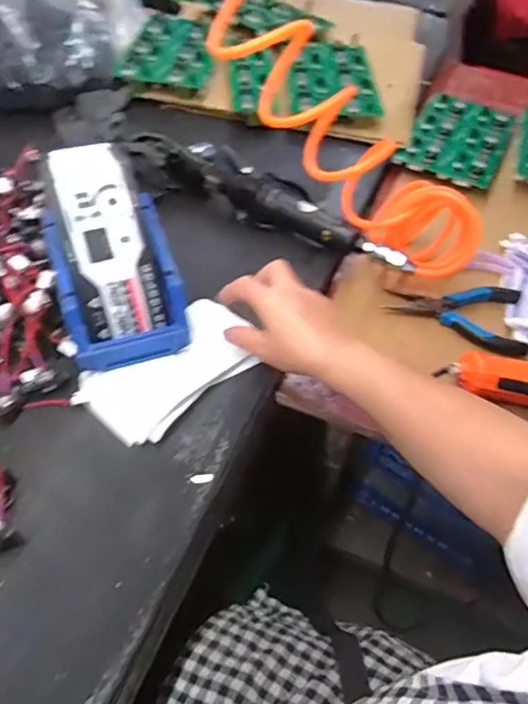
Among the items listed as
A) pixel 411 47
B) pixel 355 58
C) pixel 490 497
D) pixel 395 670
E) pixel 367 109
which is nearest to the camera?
pixel 490 497

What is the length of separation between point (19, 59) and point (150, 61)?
180 millimetres

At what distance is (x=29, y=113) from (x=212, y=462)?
590mm

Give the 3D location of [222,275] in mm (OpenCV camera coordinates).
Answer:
(-49, -92, 673)

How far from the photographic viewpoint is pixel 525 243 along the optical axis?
682mm

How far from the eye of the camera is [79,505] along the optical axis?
45.5cm

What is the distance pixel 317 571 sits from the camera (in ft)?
3.72

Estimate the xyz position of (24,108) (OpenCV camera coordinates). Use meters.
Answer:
(-0.323, -0.328, 0.760)

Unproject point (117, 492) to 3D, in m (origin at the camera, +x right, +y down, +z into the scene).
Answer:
(-0.113, 0.108, 0.434)

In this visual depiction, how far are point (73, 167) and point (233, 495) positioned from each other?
30.61 inches

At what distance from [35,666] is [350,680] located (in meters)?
0.24

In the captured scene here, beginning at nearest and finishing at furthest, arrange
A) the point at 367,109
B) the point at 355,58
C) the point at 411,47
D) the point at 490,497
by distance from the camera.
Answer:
the point at 490,497, the point at 367,109, the point at 355,58, the point at 411,47

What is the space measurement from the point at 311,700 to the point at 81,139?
0.64 meters

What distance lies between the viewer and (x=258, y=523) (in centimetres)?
113.6

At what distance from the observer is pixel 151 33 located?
871 millimetres

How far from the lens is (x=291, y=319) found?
454 mm

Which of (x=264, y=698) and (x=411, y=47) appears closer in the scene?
(x=264, y=698)

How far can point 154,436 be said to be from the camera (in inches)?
18.17

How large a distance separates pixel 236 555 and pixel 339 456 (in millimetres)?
423

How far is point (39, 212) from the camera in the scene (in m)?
0.54

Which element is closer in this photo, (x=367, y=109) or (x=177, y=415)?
(x=177, y=415)

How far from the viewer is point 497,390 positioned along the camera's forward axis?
1.686 ft

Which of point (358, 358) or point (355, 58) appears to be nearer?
point (358, 358)
